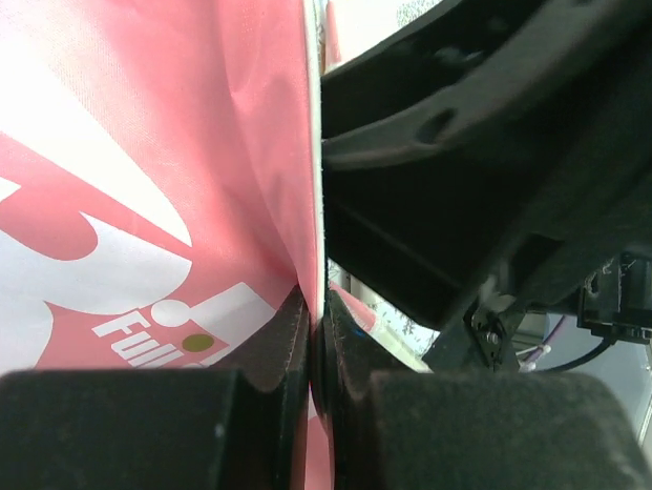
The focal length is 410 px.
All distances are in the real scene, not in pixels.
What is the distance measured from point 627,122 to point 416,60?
80 millimetres

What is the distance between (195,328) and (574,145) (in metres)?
0.178

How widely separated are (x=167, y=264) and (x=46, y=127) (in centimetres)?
7.4

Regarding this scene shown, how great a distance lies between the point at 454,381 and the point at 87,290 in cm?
19.2

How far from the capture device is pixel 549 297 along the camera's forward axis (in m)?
0.113

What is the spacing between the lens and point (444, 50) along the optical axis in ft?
0.416

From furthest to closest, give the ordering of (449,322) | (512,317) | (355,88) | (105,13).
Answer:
(512,317), (105,13), (355,88), (449,322)

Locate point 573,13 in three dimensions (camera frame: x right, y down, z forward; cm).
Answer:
(3.9, -3.6, 6.4)

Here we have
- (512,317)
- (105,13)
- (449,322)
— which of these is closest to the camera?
(449,322)

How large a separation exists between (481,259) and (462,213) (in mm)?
13

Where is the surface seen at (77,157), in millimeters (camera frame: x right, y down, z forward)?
(-105, -37, 171)

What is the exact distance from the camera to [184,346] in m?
0.204

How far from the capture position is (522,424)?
0.031 metres

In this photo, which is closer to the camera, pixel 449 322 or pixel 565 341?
pixel 449 322

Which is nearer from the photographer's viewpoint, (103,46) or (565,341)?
(103,46)

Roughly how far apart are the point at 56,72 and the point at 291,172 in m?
0.119

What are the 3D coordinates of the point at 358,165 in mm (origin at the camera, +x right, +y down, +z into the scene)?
(8, -19, 100)

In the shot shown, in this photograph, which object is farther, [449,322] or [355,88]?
[355,88]

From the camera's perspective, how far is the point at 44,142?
0.165 m

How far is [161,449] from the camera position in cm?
3.0

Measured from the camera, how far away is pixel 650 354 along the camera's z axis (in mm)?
752

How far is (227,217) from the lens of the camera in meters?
0.183

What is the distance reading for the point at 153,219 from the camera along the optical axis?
183 millimetres
